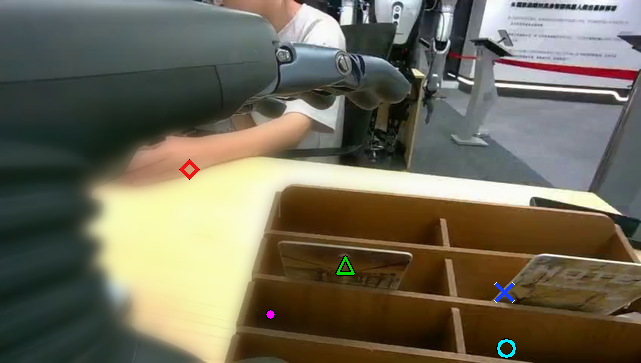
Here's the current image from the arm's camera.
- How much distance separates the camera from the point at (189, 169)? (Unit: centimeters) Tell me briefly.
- Around 49.9 cm.
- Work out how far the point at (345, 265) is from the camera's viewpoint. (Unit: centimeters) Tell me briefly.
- Close to 13.1 cm.
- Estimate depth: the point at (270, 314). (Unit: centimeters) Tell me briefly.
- About 15.9 cm.
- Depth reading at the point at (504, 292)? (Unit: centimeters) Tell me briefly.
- Roughly 13.7 cm from the viewpoint.
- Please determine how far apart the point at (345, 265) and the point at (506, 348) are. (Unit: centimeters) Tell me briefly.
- Around 9.0 cm, point to point.
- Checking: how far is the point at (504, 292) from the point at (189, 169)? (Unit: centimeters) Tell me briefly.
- ~46.7 cm
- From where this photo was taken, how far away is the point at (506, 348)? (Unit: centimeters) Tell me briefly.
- Estimated at 14.9 cm.
